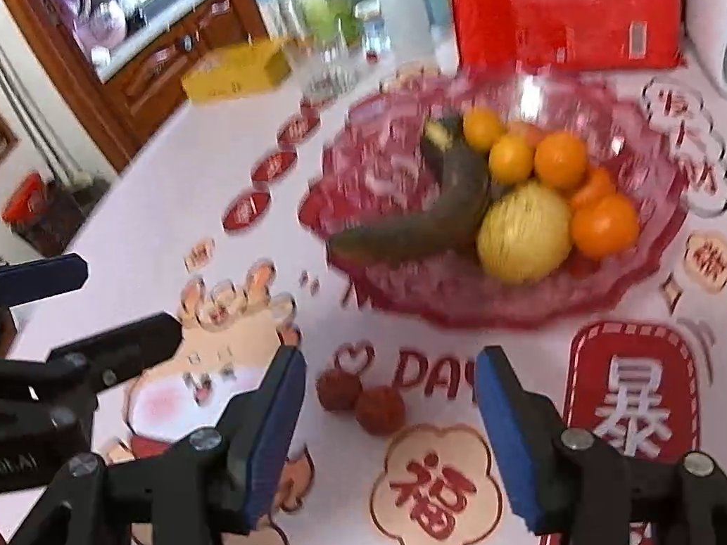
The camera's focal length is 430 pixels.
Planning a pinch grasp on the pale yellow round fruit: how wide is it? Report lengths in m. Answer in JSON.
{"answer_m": 0.061}
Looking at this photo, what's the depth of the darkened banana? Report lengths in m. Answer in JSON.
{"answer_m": 0.267}
